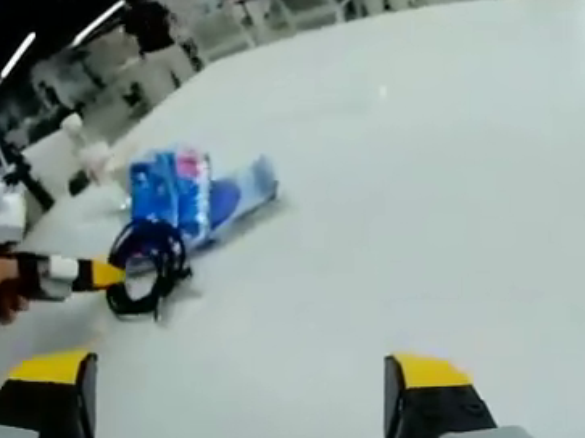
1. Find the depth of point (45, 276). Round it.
0.26 m
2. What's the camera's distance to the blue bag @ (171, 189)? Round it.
0.39 m
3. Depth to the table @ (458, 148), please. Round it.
0.33 m
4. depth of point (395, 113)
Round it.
0.43 m
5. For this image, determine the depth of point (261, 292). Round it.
0.29 m
